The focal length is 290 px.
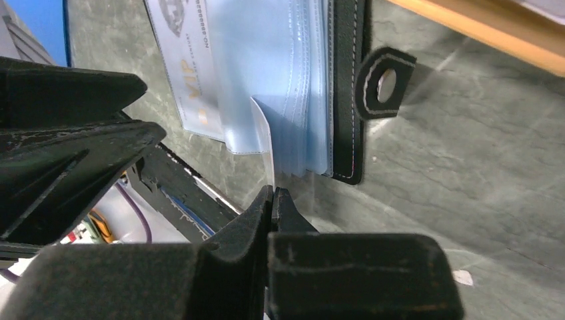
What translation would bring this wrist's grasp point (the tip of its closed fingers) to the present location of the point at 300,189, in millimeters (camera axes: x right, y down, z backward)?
(14, 0, -34)

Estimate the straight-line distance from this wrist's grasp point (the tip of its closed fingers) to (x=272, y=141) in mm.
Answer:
29

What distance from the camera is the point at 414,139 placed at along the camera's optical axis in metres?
0.121

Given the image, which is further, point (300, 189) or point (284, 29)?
point (300, 189)

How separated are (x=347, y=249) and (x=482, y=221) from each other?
0.112 m

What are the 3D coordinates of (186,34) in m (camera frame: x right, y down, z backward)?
(-0.061, -0.075, -0.174)

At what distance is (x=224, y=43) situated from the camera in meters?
0.149

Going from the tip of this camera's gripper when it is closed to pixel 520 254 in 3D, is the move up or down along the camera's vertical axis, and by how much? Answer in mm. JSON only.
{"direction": "down", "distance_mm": 19}

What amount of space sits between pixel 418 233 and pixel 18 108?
0.671 ft

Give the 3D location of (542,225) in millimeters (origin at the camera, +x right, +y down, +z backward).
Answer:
(93, 24, -104)

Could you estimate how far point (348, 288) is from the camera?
0.031 meters

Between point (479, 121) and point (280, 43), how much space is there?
0.291 ft

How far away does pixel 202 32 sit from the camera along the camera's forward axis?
16.4cm

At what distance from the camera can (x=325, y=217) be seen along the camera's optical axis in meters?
0.179

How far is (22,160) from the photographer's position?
0.377ft

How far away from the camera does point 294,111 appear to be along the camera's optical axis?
0.144 meters

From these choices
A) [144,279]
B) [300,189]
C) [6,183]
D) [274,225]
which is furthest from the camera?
[300,189]

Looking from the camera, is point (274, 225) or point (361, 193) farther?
point (361, 193)

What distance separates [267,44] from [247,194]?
12.3 centimetres

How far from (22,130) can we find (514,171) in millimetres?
189

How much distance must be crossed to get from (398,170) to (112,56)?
283mm

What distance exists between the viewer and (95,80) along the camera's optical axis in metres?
0.151

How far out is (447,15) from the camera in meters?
0.062

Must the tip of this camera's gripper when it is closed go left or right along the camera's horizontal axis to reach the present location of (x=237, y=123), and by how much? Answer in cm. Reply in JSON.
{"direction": "left", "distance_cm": 2.4}

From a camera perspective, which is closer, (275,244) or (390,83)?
(275,244)

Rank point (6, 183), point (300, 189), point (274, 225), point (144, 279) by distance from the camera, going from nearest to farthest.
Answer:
point (144, 279) → point (274, 225) → point (6, 183) → point (300, 189)

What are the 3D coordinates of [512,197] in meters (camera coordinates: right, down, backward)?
(0.084, 0.014, -0.106)
